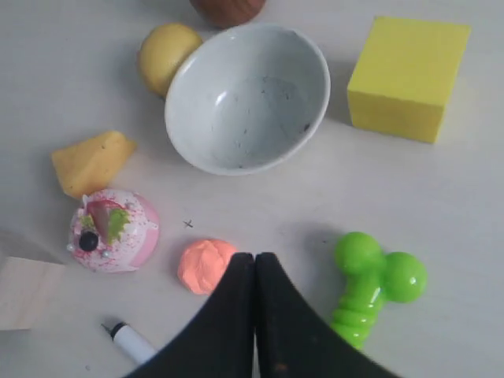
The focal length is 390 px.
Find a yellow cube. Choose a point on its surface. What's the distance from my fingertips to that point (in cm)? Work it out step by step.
Where the fingertips would meet: at (255, 282), depth ≈ 12.0 cm
Yellow cube: at (402, 83), depth ≈ 25.1 cm
Forward = object depth − fingertip depth = 25.1 − 12.0 = 13.1 cm
Right of the fingertips ≈ 9.6 cm
Down from the fingertips ≈ -9.2 cm
Straight-line distance = √(forward² + right² + down²) = √(13.1² + 9.6² + (-9.2)²) = 18.7 cm
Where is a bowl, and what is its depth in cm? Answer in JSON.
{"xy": [247, 98], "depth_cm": 33.3}
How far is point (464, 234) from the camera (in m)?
0.26
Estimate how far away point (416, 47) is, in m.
0.26
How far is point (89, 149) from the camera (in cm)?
33.9
